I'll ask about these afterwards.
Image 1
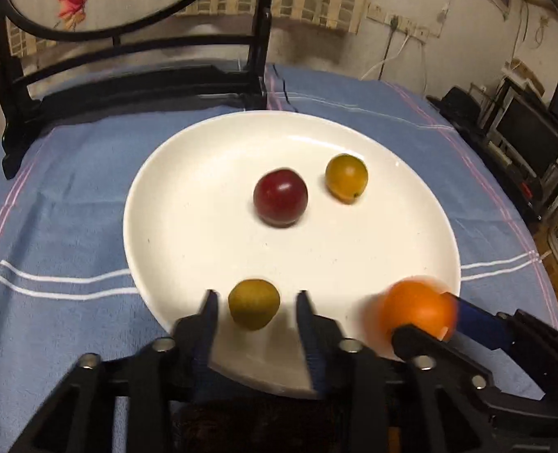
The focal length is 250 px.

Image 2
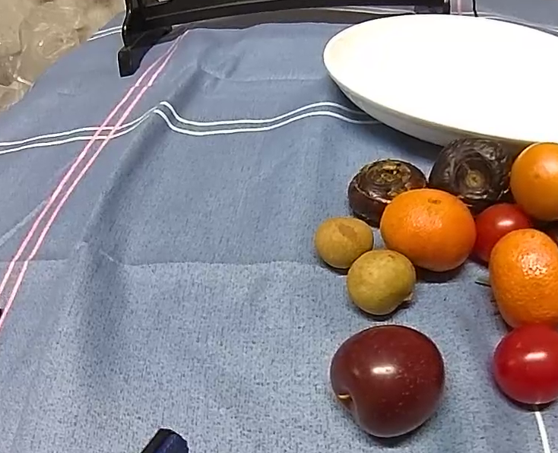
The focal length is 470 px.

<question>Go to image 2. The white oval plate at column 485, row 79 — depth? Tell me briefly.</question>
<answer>I'd estimate 35.1 cm.</answer>
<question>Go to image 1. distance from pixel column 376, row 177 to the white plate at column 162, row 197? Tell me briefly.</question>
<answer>I'd say 19.7 cm.</answer>
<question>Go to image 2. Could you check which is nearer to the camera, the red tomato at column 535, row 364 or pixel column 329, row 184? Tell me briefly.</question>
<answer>That's the red tomato at column 535, row 364.</answer>
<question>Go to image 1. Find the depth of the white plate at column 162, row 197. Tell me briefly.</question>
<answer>16.7 cm or so.</answer>
